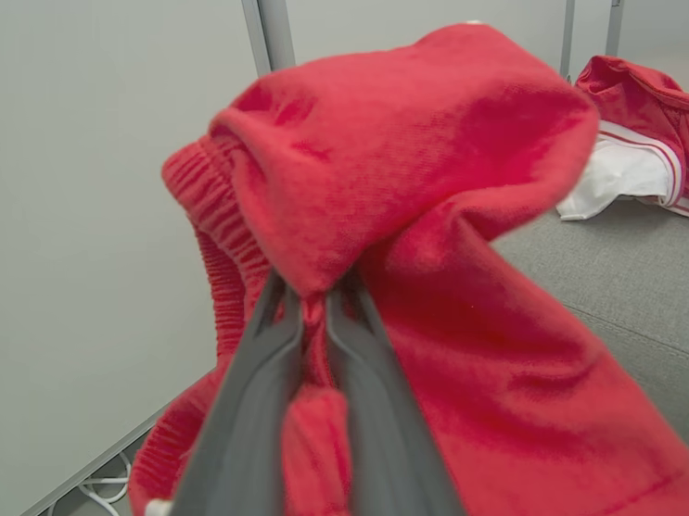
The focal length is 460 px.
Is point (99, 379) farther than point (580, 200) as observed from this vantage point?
Yes

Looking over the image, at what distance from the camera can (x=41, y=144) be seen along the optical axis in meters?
0.490

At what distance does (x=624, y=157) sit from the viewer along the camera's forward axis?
449 mm

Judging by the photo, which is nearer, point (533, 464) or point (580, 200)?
point (533, 464)

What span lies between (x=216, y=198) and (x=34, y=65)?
0.504m

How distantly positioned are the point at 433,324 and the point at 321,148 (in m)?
0.041

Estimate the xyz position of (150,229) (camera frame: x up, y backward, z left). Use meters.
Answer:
(0.040, -0.621, 0.268)

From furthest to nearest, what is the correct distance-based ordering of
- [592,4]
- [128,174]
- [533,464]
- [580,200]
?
[592,4] → [128,174] → [580,200] → [533,464]

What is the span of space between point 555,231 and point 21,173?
58.6 centimetres

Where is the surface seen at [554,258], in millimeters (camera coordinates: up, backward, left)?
(-1, -453, -207)

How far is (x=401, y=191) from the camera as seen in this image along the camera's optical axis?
0.089 metres

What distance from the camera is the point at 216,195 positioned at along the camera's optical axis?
0.356 ft

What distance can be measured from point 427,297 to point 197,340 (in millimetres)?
714

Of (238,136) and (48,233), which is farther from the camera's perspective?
(48,233)

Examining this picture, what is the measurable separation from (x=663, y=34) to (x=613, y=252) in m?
1.247

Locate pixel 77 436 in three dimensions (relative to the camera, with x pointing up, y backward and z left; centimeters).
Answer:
(-25.8, -64.1, 38.2)

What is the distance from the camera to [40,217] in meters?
0.515

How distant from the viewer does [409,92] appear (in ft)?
0.312

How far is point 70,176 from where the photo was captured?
0.524 meters

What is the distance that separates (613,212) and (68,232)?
62.4cm

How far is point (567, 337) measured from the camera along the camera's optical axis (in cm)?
8.6

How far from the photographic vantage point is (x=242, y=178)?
3.94 inches

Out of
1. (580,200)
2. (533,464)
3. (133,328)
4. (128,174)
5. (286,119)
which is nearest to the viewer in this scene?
(533,464)
